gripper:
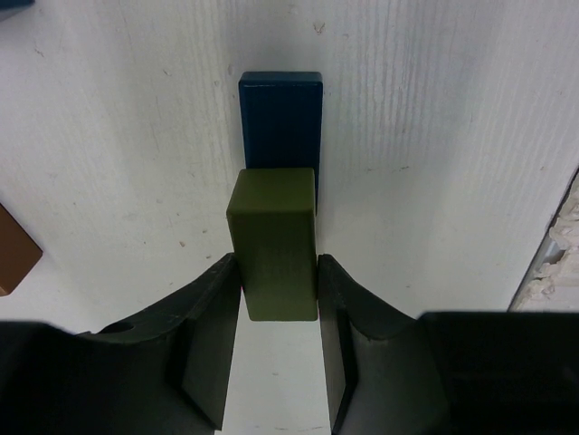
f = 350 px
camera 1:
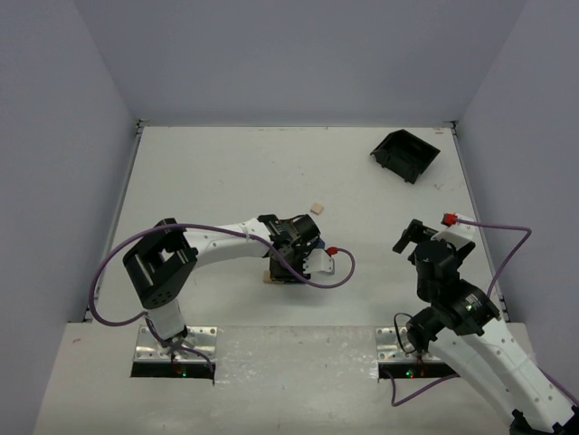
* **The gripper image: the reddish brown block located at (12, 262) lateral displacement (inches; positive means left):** +5.2
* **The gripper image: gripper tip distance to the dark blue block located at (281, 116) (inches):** 2.6
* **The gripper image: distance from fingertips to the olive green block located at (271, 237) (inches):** 1.2
